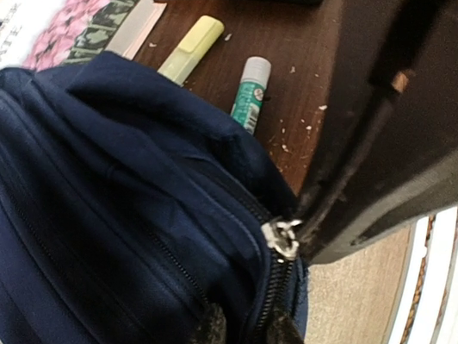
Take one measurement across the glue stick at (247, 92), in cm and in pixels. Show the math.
Real span ≈ 1.9 cm
Opposite edges: (238, 90), (263, 97)
Span in the image = √((263 − 238)² + (97 − 90)²) = 26 px
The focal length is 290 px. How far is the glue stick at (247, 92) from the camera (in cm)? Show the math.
Distance = focal length × real span / span in the image = 290 × 1.9 / 26 = 21.2 cm
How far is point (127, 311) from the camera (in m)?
0.094
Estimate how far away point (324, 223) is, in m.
0.071
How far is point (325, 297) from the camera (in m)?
0.181
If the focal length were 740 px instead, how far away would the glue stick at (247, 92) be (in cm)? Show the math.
Distance = focal length × real span / span in the image = 740 × 1.9 / 26 = 54.1 cm
